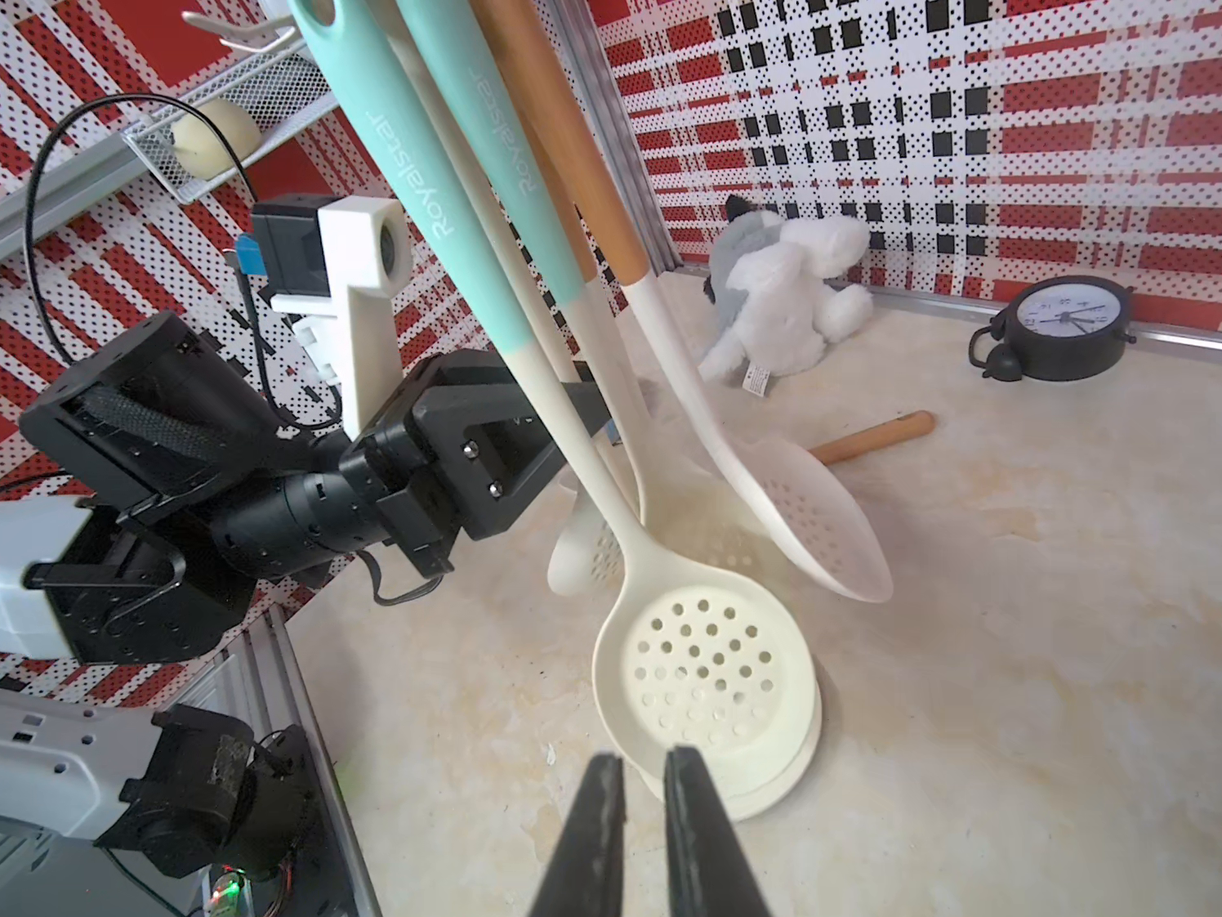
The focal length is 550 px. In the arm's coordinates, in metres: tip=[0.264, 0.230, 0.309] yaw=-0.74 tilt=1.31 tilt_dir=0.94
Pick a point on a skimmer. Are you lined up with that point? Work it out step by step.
Skimmer: at (705, 677)
Going straight down, the gripper lands: below the image
Error right in the image ≈ -0.024 m
Error up in the image ≈ 0.104 m
Image right, in the arm's axes = (cos(yaw), sin(yaw)) = (cos(-0.74), sin(-0.74)) = (0.738, -0.674)
Image up, in the arm's axes = (-sin(yaw), cos(yaw)) = (0.674, 0.738)
Move = error right × image right + error up × image up = -0.024 × (0.738, -0.674) + 0.104 × (0.674, 0.738) = (0.052, 0.093) m
New position = tip + move = (0.264, 0.230) + (0.052, 0.093) = (0.316, 0.323) m
Distance to move = √(0.052² + 0.093²) = 0.107 m
Lined up (within 0.02 m)? 0.107 ≥ 0.02, so no
